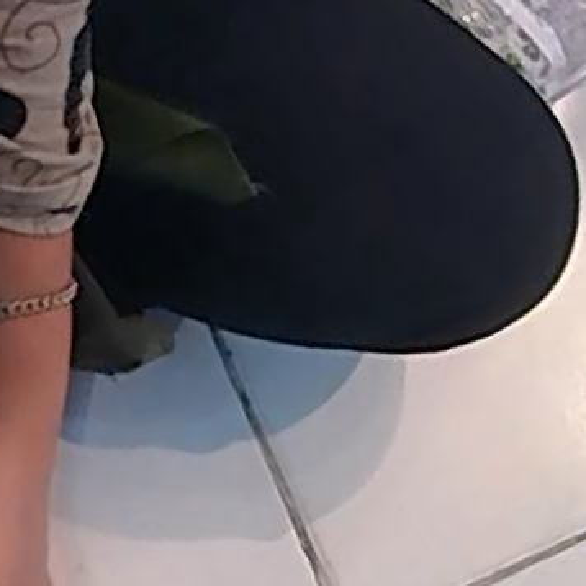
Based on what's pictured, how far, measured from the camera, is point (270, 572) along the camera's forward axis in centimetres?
56.3

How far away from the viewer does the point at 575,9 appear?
1.950 feet

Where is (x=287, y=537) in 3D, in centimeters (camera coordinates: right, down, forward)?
(-0.5, 11.8, 56.8)

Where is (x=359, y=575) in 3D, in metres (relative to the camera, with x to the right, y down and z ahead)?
(0.029, 0.134, 0.567)

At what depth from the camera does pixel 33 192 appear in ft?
1.226

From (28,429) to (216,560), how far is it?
0.589ft

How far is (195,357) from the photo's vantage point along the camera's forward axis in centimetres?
58.3

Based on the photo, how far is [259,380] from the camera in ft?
1.915

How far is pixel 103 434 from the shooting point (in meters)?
0.562

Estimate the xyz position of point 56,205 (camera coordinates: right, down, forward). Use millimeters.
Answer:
(-83, -30, 383)

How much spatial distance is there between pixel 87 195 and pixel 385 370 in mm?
244

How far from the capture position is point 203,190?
42.1 cm

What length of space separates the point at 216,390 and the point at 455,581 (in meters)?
0.145

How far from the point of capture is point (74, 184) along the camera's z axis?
1.260 ft

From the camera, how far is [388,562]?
0.572 m
